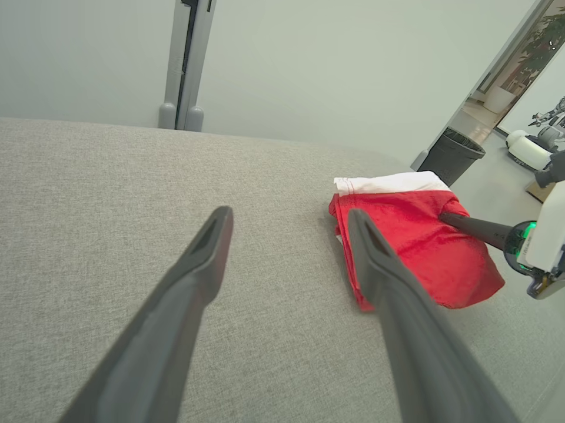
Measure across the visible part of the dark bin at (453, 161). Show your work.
Physical size ≈ 18.5 cm
Edge pixels: (432, 146), (465, 170)
Size in the image = √((465 − 432)² + (170 − 146)²) = 41 px
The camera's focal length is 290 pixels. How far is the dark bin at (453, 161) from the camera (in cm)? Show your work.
Distance = focal length × physical size ÷ size in the image = 290 × 18.5 ÷ 41 = 130.9 cm
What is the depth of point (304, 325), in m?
0.242
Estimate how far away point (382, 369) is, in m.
0.244
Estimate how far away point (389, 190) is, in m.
0.322
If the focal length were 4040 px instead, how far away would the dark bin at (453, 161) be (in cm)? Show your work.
Distance = focal length × physical size ÷ size in the image = 4040 × 18.5 ÷ 41 = 1822.9 cm
